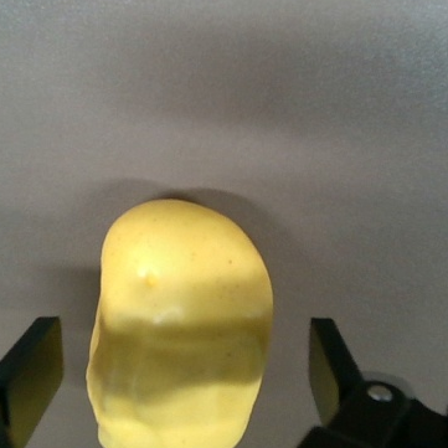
Say how far the tool tip is from the potato @ [180, 329]. (in m) -> 0.042 meters
